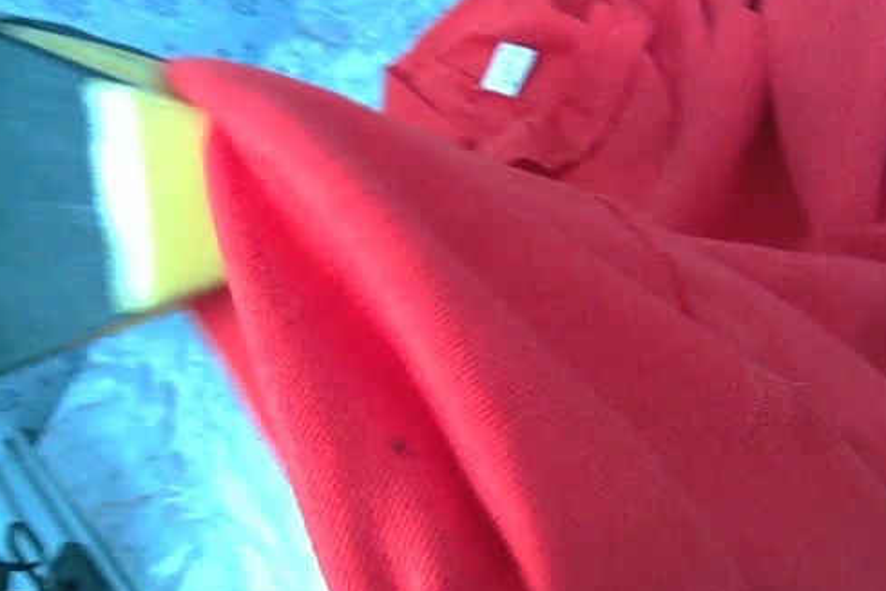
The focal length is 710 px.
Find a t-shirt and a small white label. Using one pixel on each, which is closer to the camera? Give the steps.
T-shirt: at (551, 479), depth: about 7.1 cm
Small white label: at (510, 69), depth: about 43.8 cm
Compare the depths: 7.1 < 43.8
Closer: t-shirt
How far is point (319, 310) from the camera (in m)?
0.081
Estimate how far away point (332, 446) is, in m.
0.071
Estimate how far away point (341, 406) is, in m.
0.074
